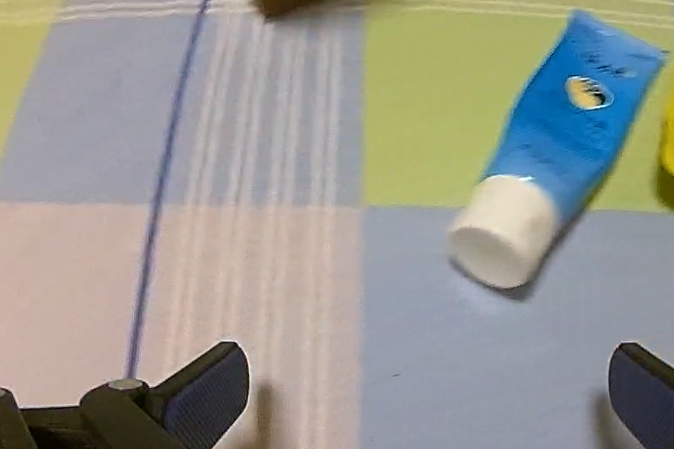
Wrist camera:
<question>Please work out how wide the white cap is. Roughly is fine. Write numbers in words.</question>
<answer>three centimetres</answer>
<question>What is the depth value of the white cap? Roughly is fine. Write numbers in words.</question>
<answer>eighteen centimetres</answer>
